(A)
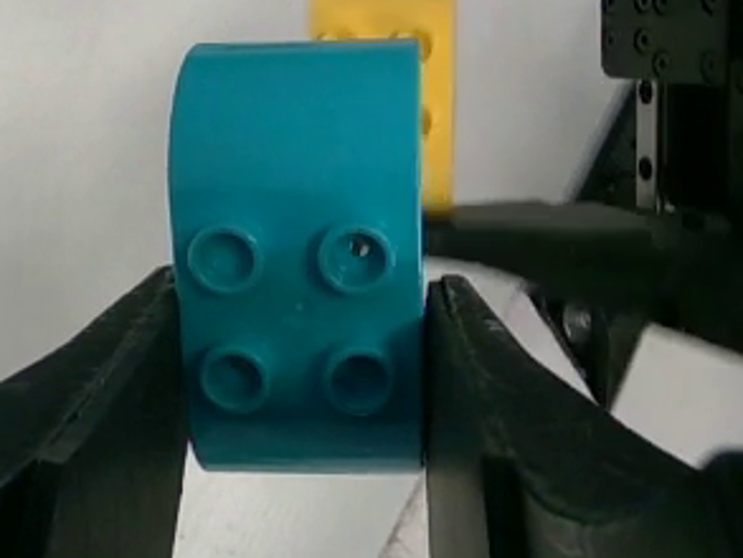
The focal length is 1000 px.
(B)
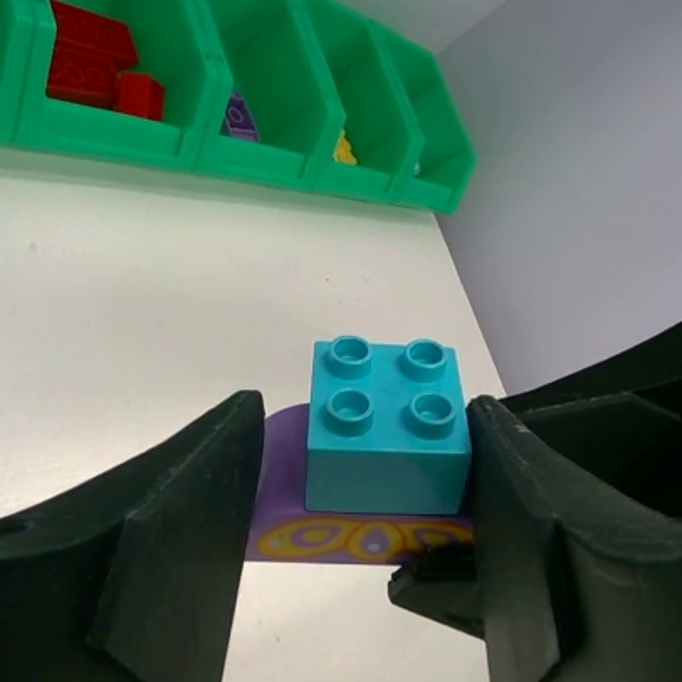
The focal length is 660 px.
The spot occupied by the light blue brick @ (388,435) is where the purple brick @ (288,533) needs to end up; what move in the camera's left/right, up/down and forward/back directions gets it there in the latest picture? 2.1cm right, 2.2cm up and 1.0cm back
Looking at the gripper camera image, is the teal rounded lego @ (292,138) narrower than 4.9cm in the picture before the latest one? Yes
